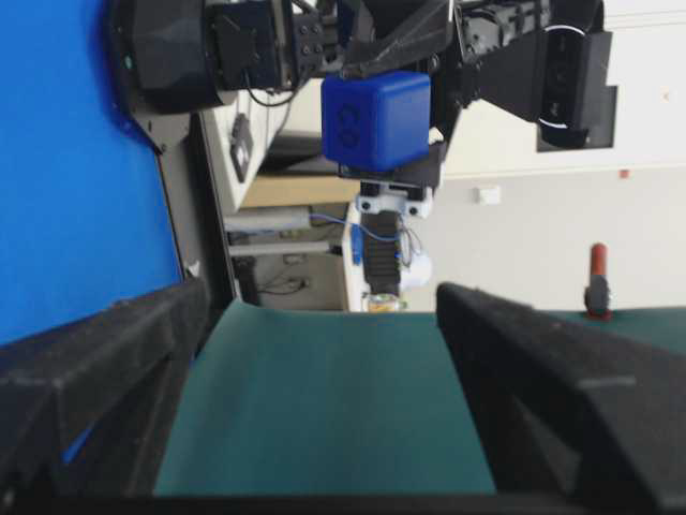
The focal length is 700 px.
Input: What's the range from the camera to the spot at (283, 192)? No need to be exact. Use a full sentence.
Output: Looking through the camera, the spot at (283, 192) is about 249 centimeters away.
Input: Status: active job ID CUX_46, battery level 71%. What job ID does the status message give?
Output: The job ID is CUX_46.
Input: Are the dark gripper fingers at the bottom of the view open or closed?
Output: The gripper is open, with a wide gap between its two fingers.
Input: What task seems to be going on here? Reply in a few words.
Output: Robot arms handling a block
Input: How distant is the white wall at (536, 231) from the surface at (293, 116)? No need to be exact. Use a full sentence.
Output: Going straight from the surface at (293, 116) to the white wall at (536, 231) covers 107 centimeters.
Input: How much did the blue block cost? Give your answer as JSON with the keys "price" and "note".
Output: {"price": null, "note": "The photo can't show what the blue block cost."}
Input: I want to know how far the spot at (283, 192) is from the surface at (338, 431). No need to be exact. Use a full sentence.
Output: The vector from the spot at (283, 192) to the surface at (338, 431) has a length of 182 centimeters.
